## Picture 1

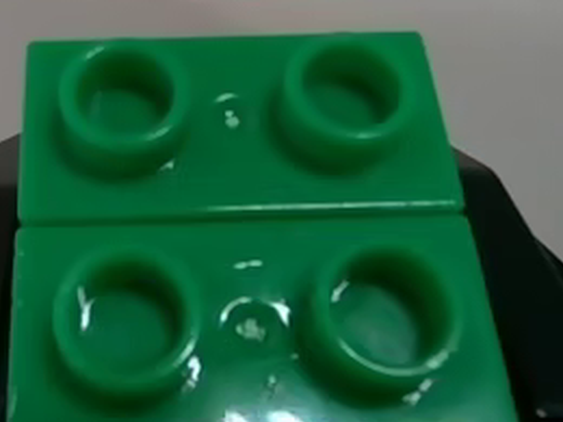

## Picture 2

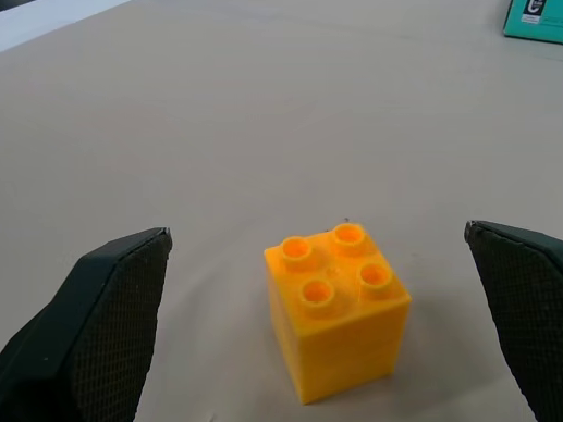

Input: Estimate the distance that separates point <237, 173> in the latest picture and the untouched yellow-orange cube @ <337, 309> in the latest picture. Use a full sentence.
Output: Point <237, 173> in the latest picture and the untouched yellow-orange cube @ <337, 309> in the latest picture are 106 millimetres apart.
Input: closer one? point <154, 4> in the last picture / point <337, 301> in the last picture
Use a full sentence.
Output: Of point <154, 4> in the last picture and point <337, 301> in the last picture, the camera is closer to point <337, 301> in the last picture.
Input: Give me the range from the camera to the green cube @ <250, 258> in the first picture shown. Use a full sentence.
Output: The green cube @ <250, 258> in the first picture shown has a depth from the camera of 67 millimetres.
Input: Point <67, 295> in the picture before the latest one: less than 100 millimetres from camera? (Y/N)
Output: Y
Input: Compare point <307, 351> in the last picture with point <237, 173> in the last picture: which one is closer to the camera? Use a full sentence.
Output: Comparing point <307, 351> in the last picture with point <237, 173> in the last picture, the nearer to the camera is point <307, 351> in the last picture.
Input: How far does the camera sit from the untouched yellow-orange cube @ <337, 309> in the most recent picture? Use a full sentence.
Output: In camera coordinates, the untouched yellow-orange cube @ <337, 309> in the most recent picture has a depth of 103 millimetres.
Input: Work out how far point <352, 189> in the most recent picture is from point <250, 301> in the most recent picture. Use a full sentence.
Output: As the crow flies, point <352, 189> in the most recent picture to point <250, 301> in the most recent picture is 70 millimetres.
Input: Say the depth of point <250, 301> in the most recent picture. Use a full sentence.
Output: The camera sees point <250, 301> in the most recent picture at a depth of 141 millimetres.
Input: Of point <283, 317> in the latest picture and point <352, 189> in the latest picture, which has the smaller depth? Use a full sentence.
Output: For point <283, 317> in the latest picture versus point <352, 189> in the latest picture, closer to the camera is point <283, 317> in the latest picture.
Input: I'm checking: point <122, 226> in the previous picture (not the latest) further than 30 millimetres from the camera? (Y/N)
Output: Y
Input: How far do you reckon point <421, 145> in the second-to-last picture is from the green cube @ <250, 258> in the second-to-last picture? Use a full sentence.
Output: As the crow flies, point <421, 145> in the second-to-last picture to the green cube @ <250, 258> in the second-to-last picture is 18 millimetres.
